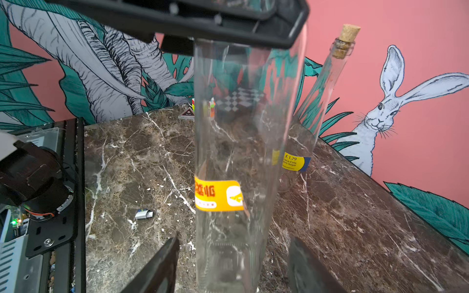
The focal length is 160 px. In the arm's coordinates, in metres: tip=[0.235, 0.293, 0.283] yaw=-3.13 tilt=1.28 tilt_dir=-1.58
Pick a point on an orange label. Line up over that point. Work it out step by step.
Orange label: pixel (218, 195)
Going straight down, the gripper lands: below the image
Gap right in the image ≈ -0.010 m
Gap up in the image ≈ 0.017 m
Image right, in the arm's axes = (cos(yaw), sin(yaw)) = (cos(-3.13), sin(-3.13)) = (-1.000, -0.012)
Image up, in the arm's axes = (-sin(yaw), cos(yaw)) = (0.012, -1.000)
Move = gap right × image right + gap up × image up = -0.010 × (-1.000, -0.012) + 0.017 × (0.012, -1.000) = (0.010, -0.017) m
Target = tip + move = (0.235, 0.293) + (0.010, -0.017) = (0.245, 0.276) m
Distance to move = √(0.010² + (-0.017)²) = 0.01972 m
Lined up already (within 0.02 m)? 0.01972 < 0.02, so yes
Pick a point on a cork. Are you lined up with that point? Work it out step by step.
Cork: pixel (350, 29)
Going straight down, the gripper lands: below the image
Gap right in the image ≈ 0.143 m
Gap up in the image ≈ 0.220 m
Image right, in the arm's axes = (cos(yaw), sin(yaw)) = (cos(-3.13), sin(-3.13)) = (-1.000, -0.012)
Image up, in the arm's axes = (-sin(yaw), cos(yaw)) = (0.012, -1.000)
Move = gap right × image right + gap up × image up = 0.143 × (-1.000, -0.012) + 0.220 × (0.012, -1.000) = (-0.140, -0.222) m
Target = tip + move = (0.235, 0.293) + (-0.140, -0.222) = (0.095, 0.071) m
Distance to move = √((-0.140)² + (-0.222)²) = 0.262 m
Lined up (within 0.02 m)? 0.262 ≥ 0.02, so no
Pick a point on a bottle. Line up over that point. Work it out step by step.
Bottle: pixel (306, 121)
Going straight down, the gripper lands: below the image
Gap right in the image ≈ 0.141 m
Gap up in the image ≈ 0.222 m
Image right, in the arm's axes = (cos(yaw), sin(yaw)) = (cos(-3.13), sin(-3.13)) = (-1.000, -0.012)
Image up, in the arm's axes = (-sin(yaw), cos(yaw)) = (0.012, -1.000)
Move = gap right × image right + gap up × image up = 0.141 × (-1.000, -0.012) + 0.222 × (0.012, -1.000) = (-0.138, -0.224) m
Target = tip + move = (0.235, 0.293) + (-0.138, -0.224) = (0.097, 0.069) m
Distance to move = √((-0.138)² + (-0.224)²) = 0.263 m
Lined up already (within 0.02 m)? 0.263 ≥ 0.02, so no
